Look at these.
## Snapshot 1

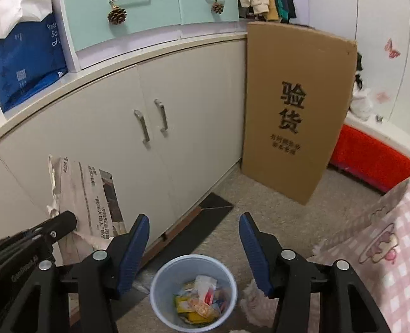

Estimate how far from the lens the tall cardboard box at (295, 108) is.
I'd say 71.5 cm.
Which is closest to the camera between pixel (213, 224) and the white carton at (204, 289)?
The white carton at (204, 289) is in front.
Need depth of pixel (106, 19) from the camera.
Somewhere near 35.5 cm.
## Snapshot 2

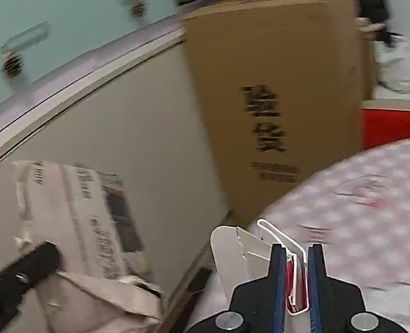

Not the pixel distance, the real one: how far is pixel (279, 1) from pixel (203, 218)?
That's roughly 75.3 cm.
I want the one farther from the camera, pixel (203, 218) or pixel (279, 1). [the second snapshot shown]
Pixel (203, 218) sits farther back.
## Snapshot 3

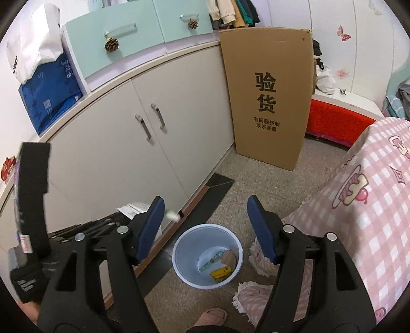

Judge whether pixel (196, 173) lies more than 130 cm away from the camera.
No
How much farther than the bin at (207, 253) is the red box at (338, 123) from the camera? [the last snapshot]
About 16.0 cm further away.
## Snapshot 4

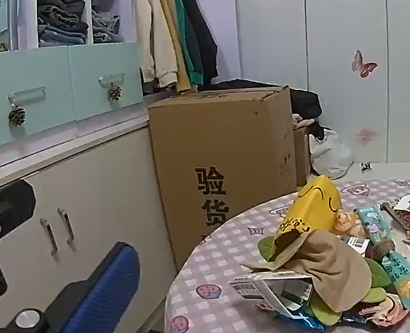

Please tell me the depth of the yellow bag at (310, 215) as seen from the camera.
The depth is 32.4 cm.
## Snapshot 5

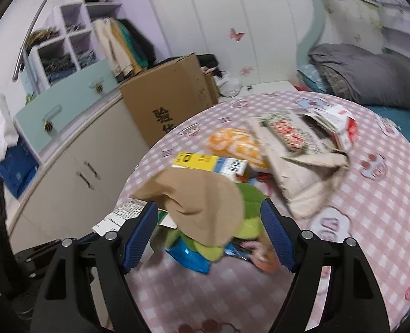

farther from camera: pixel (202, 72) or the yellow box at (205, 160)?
Pixel (202, 72).
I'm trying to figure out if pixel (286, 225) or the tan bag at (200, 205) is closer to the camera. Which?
The nearer one is pixel (286, 225).
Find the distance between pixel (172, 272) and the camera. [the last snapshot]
About 15.4 cm from the camera.
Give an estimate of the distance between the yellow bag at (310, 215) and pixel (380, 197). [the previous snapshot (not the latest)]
It comes to 29.6 cm.
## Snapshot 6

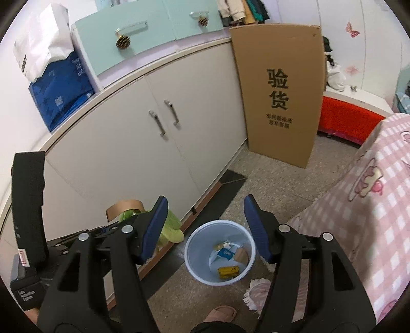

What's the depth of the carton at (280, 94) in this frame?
Around 67.8 cm.
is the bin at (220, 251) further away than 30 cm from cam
Yes
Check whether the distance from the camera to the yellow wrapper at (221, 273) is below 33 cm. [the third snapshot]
No
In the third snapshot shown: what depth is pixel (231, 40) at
The depth is 58.4 cm.
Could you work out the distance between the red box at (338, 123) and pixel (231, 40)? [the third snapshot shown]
Estimated: 91.3 cm.
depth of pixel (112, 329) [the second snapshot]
About 21.0 cm.
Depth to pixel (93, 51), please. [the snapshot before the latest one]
76.9 cm or so.
